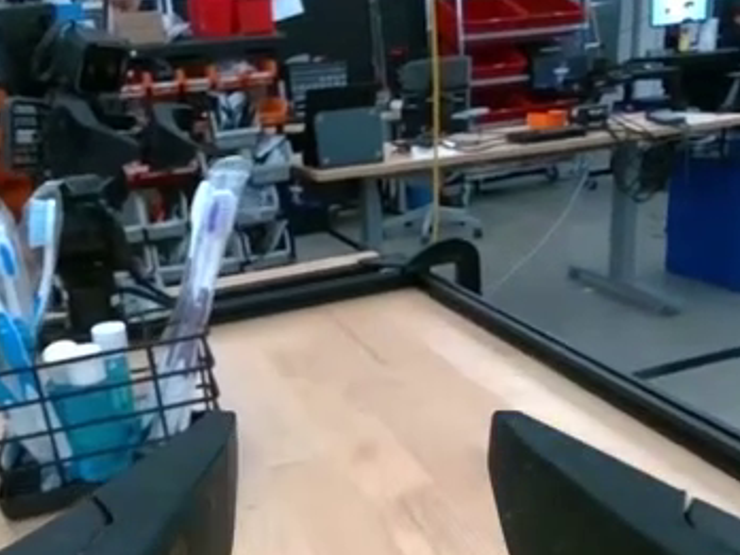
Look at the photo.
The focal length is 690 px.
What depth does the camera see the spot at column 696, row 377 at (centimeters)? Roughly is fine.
roughly 237 cm
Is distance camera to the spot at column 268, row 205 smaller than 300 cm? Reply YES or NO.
YES
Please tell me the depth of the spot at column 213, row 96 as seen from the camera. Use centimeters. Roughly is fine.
roughly 221 cm
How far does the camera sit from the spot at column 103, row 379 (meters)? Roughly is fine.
roughly 0.42 m
